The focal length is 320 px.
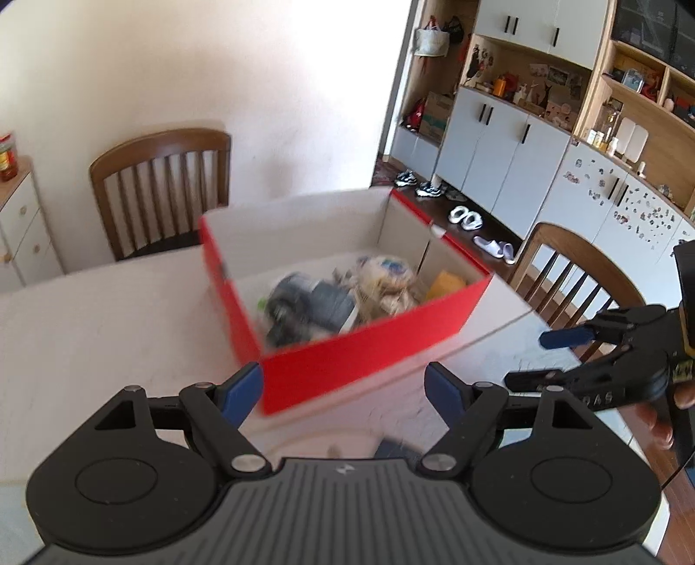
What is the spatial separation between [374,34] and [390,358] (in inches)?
43.29

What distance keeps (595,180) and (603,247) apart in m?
0.394

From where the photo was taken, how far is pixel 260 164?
1056 mm

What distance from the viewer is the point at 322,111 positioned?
1023mm

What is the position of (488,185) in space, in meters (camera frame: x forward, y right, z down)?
(2.103, 1.046, -0.746)

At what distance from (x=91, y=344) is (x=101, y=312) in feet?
0.172

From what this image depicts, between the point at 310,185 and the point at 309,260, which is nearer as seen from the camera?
the point at 309,260

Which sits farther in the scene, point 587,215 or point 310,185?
point 587,215

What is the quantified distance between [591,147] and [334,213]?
1839mm

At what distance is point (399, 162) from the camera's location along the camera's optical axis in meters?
2.895

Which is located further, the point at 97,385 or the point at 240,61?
the point at 240,61

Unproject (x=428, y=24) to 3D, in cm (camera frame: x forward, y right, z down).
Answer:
(207.8, 74.8, -232.7)

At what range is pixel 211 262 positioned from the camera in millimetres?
334

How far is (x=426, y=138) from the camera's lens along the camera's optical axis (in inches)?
98.61

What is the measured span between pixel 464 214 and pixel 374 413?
223.5 cm

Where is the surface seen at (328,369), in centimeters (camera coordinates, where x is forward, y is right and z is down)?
(27.6, -1.4, 6.9)

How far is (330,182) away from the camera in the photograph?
125.9 cm

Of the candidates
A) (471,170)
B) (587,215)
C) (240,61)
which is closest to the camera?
(240,61)

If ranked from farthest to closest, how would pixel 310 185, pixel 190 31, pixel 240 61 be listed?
pixel 310 185 → pixel 240 61 → pixel 190 31

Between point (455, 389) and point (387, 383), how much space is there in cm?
25.3

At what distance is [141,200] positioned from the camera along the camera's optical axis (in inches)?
33.07

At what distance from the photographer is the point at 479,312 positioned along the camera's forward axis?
0.461 meters

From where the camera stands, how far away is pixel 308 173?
117.9cm
